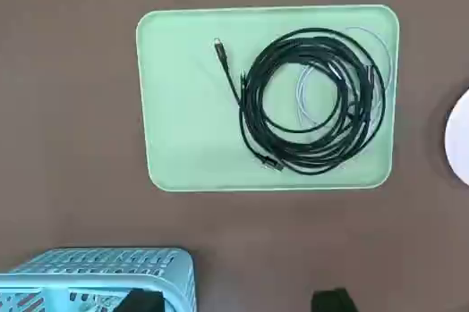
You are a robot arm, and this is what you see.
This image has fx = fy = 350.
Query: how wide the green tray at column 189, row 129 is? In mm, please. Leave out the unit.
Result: 270
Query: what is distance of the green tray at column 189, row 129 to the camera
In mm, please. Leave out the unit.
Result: 534
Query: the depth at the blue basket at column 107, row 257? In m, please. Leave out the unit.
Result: 0.524
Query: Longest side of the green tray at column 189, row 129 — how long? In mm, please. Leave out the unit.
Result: 383
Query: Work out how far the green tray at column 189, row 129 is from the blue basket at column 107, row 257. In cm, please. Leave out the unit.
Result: 23.2
